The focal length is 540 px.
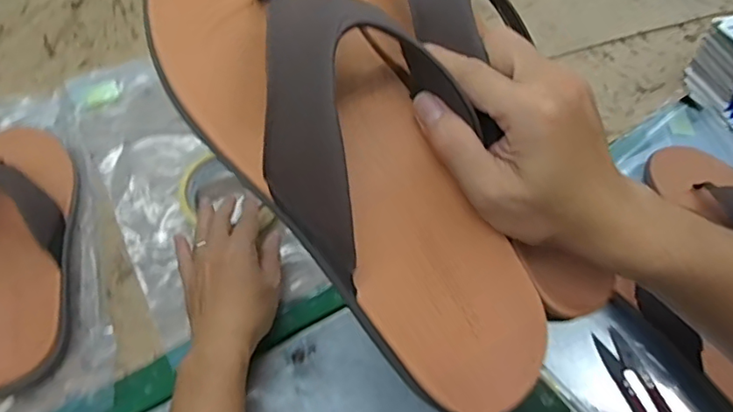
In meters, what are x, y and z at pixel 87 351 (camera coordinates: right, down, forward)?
(-0.237, 0.122, 0.468)

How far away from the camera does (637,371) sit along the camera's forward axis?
1.520 feet

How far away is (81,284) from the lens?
1.651 ft

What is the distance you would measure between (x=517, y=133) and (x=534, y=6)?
1.995 feet

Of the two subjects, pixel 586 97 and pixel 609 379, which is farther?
pixel 609 379

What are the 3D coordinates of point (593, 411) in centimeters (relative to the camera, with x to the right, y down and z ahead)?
(17.9, 16.1, 44.3)

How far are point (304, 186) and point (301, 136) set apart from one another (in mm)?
23

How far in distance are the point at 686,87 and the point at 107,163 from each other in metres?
0.686

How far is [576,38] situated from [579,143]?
1.784 ft

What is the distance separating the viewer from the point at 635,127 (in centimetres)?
62.7

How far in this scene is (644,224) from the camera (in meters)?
0.272

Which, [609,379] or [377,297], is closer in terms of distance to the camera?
[377,297]

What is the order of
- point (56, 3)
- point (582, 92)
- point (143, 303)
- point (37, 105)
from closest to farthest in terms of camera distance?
point (582, 92), point (143, 303), point (37, 105), point (56, 3)

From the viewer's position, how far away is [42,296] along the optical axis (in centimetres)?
47.1

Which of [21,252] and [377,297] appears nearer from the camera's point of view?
[377,297]

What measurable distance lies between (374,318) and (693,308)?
0.176 meters

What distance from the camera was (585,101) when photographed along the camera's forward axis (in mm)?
252

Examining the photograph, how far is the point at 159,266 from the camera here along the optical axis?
512 millimetres

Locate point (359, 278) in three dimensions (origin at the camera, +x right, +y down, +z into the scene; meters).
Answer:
(-0.003, 0.032, 0.250)

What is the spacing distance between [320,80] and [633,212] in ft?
0.568

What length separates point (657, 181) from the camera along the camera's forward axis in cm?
55.3

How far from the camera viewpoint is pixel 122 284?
19.94 inches

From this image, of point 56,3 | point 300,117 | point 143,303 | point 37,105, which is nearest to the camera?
point 300,117
